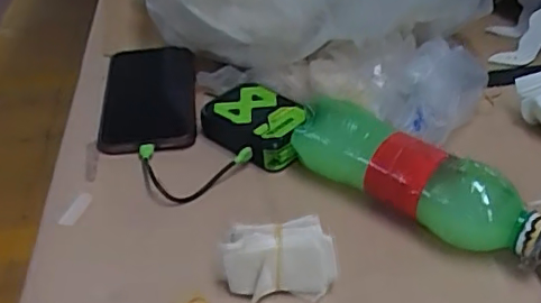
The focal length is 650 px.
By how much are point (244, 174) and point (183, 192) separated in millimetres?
50

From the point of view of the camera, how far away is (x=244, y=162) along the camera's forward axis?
0.51m

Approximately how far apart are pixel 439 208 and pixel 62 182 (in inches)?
10.94

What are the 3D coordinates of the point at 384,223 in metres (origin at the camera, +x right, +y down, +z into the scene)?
(0.080, 0.051, 0.450)

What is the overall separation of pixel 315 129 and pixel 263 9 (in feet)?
0.42

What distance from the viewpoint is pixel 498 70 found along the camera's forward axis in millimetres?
619

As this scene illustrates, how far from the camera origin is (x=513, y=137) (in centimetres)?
54.5

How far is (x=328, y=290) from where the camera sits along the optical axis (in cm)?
40.7

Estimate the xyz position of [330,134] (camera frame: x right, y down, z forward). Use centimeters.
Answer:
(4.6, -1.3, 48.9)

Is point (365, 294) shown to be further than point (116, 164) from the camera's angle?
No

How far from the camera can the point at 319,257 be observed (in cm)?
39.7

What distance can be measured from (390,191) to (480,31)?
0.943 feet

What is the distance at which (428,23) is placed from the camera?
0.54 m

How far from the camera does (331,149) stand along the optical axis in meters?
0.49

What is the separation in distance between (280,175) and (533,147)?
22.4 centimetres

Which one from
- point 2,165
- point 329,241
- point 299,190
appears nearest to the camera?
point 329,241

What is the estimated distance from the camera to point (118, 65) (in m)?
0.65

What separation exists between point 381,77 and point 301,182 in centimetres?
10.5

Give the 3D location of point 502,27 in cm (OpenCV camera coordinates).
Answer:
(24.6, -13.2, 66.8)

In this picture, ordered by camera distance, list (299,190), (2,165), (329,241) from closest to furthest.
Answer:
(329,241)
(299,190)
(2,165)

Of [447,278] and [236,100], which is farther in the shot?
[236,100]

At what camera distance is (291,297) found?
0.41 m

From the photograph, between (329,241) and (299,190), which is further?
(299,190)
